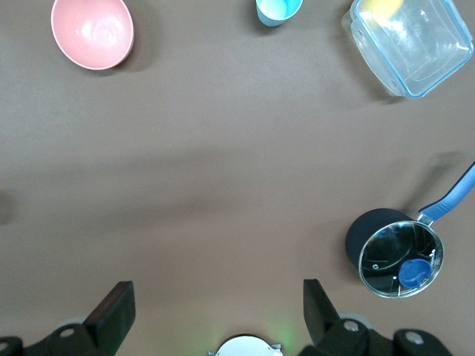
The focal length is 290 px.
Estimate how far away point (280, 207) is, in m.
0.626
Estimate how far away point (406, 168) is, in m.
0.608
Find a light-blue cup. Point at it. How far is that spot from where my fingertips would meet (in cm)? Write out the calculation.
Where the fingertips would meet: at (220, 283), depth ≈ 16.4 cm
Light-blue cup: at (272, 11), depth ≈ 52.1 cm
Forward = object depth - fingertip depth = 52.1 - 16.4 = 35.7 cm
Right of the fingertips ≈ 7.2 cm
Down from the fingertips ≈ -36.7 cm
Straight-line distance = sqrt(forward^2 + right^2 + down^2) = sqrt(35.7^2 + 7.2^2 + (-36.7)^2) = 51.7 cm
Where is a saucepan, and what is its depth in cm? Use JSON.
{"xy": [395, 250], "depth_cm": 61.0}
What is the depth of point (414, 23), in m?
0.507
